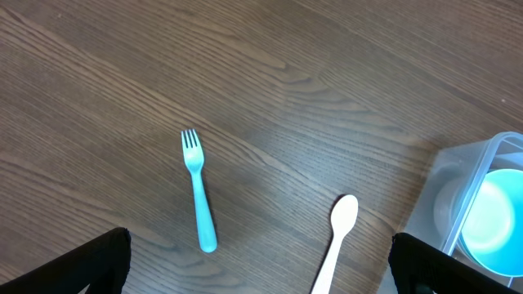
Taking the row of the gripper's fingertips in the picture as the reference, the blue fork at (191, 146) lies above it.
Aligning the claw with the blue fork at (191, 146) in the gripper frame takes 4 inches to the left and 3 inches down.
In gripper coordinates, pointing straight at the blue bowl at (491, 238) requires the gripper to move down.
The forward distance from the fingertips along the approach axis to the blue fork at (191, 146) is 9 inches.
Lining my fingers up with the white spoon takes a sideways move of 4 inches to the right.
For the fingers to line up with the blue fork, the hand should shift 4 inches to the left.
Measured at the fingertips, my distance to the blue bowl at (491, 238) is 15 inches.
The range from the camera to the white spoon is 14 inches.
